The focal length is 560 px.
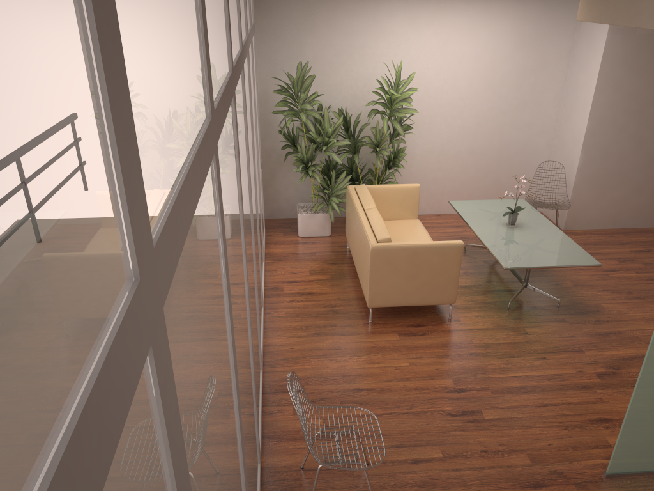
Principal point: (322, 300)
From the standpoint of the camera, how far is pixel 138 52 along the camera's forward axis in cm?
79

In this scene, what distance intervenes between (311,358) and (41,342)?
449cm

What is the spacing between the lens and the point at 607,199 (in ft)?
24.1

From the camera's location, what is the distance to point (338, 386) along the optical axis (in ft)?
14.9

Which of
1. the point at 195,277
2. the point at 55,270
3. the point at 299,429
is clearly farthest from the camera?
the point at 299,429

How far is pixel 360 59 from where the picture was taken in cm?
693

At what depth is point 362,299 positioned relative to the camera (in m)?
5.82

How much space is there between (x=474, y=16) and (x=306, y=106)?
7.95ft

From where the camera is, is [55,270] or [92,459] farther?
[92,459]

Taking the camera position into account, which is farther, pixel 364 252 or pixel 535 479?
pixel 364 252

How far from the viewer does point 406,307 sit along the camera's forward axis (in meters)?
5.68

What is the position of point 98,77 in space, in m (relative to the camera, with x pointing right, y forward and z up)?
(-0.24, 0.60, 0.24)

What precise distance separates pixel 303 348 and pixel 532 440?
80.0 inches

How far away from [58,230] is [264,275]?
5.84 m

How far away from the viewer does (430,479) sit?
3.69 metres

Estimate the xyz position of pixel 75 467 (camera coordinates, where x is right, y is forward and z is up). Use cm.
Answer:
(-21, 48, -14)

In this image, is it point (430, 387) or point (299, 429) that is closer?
point (299, 429)

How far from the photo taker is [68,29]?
0.52 m

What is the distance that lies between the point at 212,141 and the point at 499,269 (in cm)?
538

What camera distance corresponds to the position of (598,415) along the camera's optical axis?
4.25 m

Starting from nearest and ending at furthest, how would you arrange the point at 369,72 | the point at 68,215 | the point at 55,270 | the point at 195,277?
the point at 55,270, the point at 68,215, the point at 195,277, the point at 369,72

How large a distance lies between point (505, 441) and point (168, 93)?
365 cm

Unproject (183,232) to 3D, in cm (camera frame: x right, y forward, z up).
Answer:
(-26, 106, 13)
